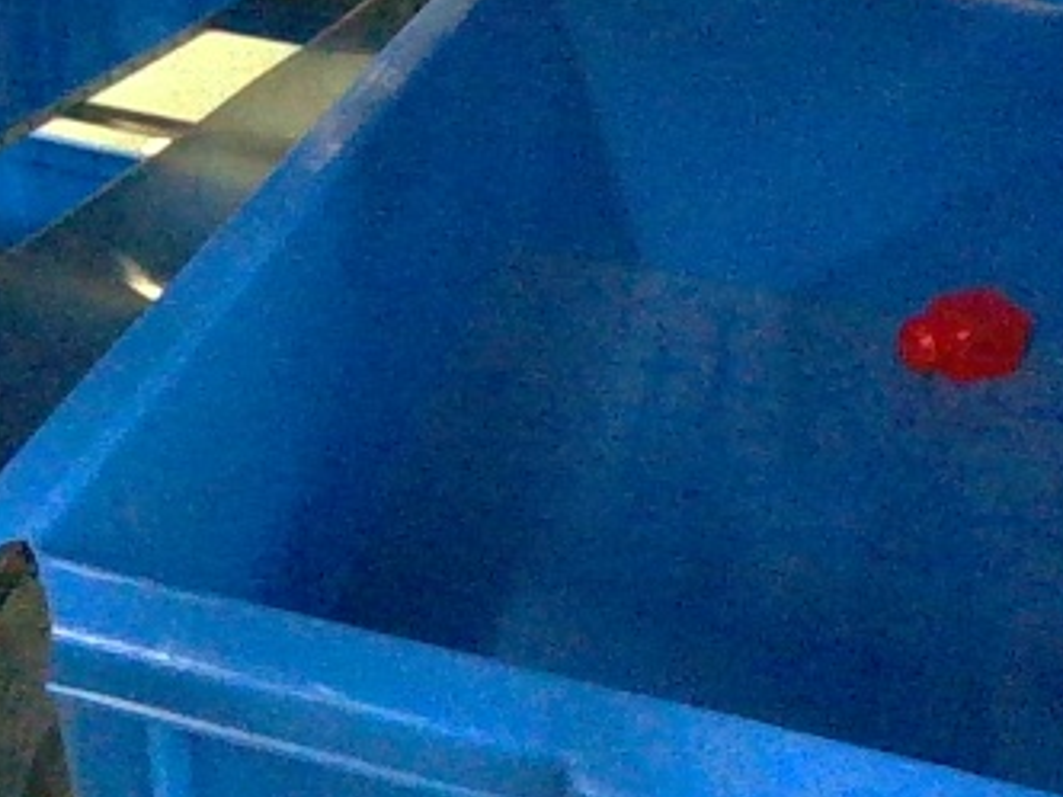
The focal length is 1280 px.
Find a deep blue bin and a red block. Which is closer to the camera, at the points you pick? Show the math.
Deep blue bin: at (574, 779), depth ≈ 19.4 cm
Red block: at (971, 334), depth ≈ 61.1 cm
Comparison: 19.4 < 61.1
Closer: deep blue bin
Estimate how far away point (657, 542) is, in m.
0.509
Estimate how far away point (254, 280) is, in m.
0.317
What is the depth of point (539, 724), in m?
0.201
